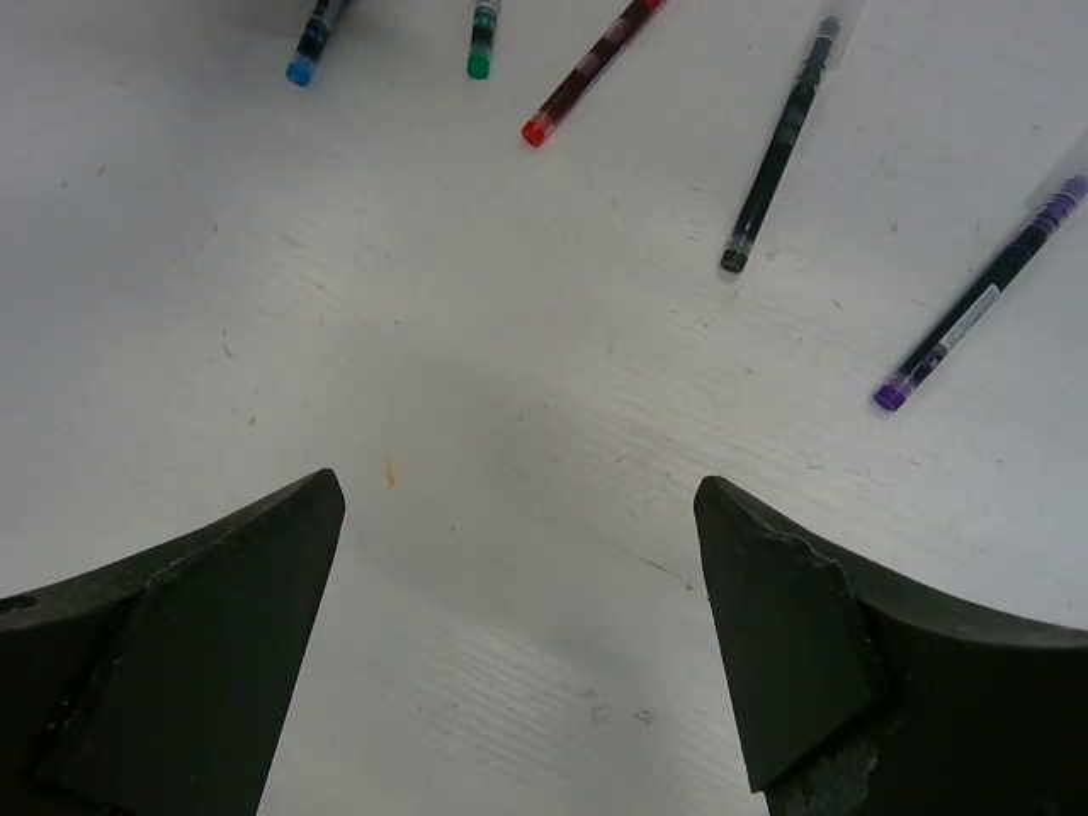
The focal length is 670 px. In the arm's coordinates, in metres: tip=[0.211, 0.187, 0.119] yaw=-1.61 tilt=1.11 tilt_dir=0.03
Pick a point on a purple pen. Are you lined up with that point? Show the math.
Purple pen: at (978, 298)
Where the gripper would land if lowered vertically: (563, 523)
Gap right in the picture ≈ 0.152 m
Gap up in the picture ≈ 0.079 m
Picture right, in the arm's axes = (cos(yaw), sin(yaw)) = (cos(-1.61), sin(-1.61)) = (-0.039, -0.999)
Picture up, in the arm's axes = (-sin(yaw), cos(yaw)) = (0.999, -0.039)
Move = gap right × picture right + gap up × picture up = 0.152 × (-0.039, -0.999) + 0.079 × (0.999, -0.039) = (0.073, -0.155) m
Goal = tip + move = (0.211, 0.187) + (0.073, -0.155) = (0.284, 0.032) m
Distance to move = √(0.073² + (-0.155)²) = 0.171 m
Lined up (within 0.02 m)? 0.171 ≥ 0.02, so no
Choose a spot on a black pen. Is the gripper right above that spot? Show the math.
Black pen: at (781, 153)
Where the gripper would land if lowered vertically: (563, 523)
Gap right in the picture ≈ 0.087 m
Gap up in the picture ≈ 0.141 m
Picture right, in the arm's axes = (cos(yaw), sin(yaw)) = (cos(-1.61), sin(-1.61)) = (-0.039, -0.999)
Picture up, in the arm's axes = (-sin(yaw), cos(yaw)) = (0.999, -0.039)
Move = gap right × picture right + gap up × picture up = 0.087 × (-0.039, -0.999) + 0.141 × (0.999, -0.039) = (0.137, -0.092) m
Goal = tip + move = (0.211, 0.187) + (0.137, -0.092) = (0.348, 0.095) m
Distance to move = √(0.137² + (-0.092)²) = 0.165 m
Lined up (within 0.02 m)? 0.165 ≥ 0.02, so no
